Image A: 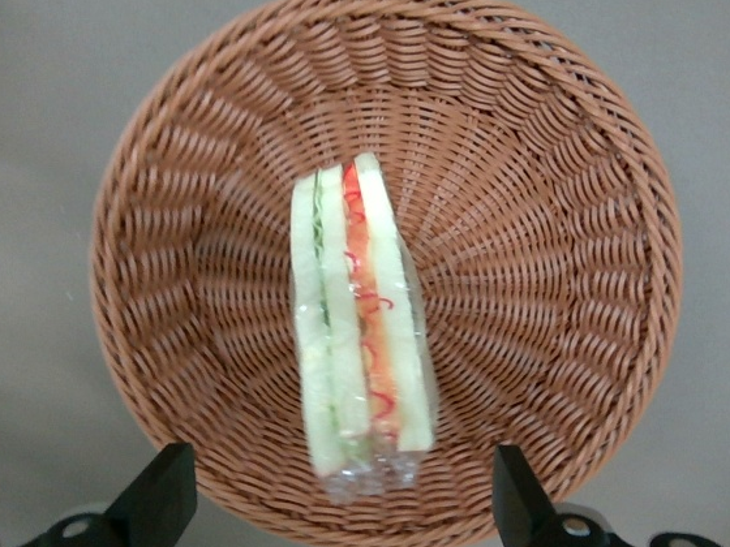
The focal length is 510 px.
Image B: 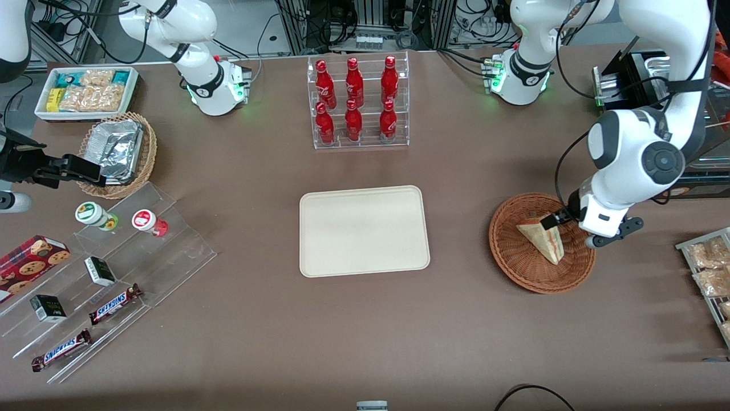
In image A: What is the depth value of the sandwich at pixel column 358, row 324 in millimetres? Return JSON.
{"result_mm": 206}

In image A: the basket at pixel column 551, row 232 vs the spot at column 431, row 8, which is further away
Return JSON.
{"result": "basket at pixel column 551, row 232"}

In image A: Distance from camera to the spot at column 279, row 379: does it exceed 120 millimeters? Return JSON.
{"result": true}

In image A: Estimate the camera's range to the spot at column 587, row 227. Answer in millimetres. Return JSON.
{"result_mm": 267}

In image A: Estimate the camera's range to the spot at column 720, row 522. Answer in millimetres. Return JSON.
{"result_mm": 326}

